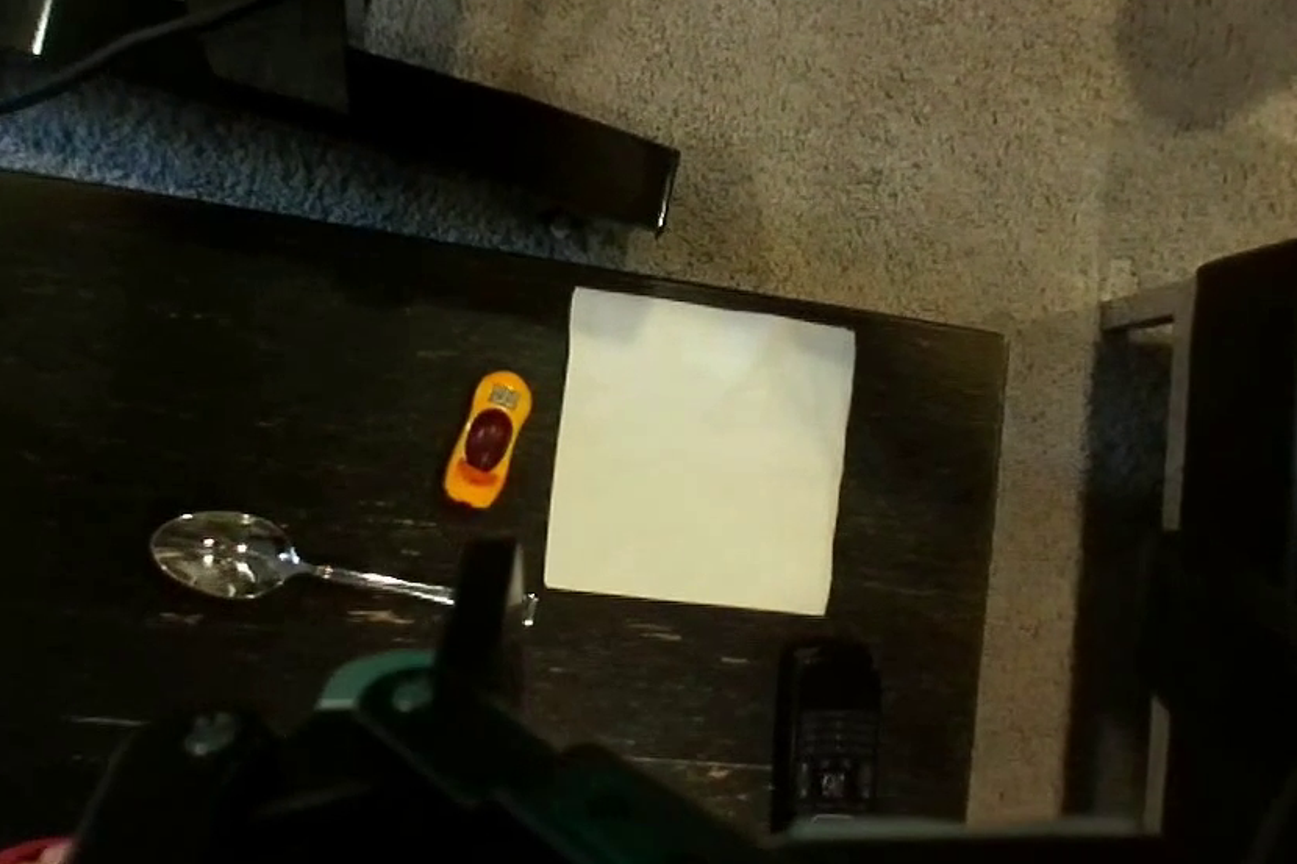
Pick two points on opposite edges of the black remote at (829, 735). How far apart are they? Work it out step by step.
Physical span ≈ 5.7 cm
Endpoints: (778, 734), (879, 737)
Span in the image = sqrt((879 - 778)^2 + (737 - 734)^2) = 101 px
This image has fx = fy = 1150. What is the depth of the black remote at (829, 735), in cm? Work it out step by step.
Distance from the camera = focal length * physical span / span in the image = 1150 * 5.7 / 101 = 64.9 cm
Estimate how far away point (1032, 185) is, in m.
1.166
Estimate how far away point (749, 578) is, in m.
0.649
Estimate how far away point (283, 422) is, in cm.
60.3
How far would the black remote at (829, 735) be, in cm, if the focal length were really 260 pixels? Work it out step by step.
Distance from the camera = focal length * physical span / span in the image = 260 * 5.7 / 101 = 14.7 cm
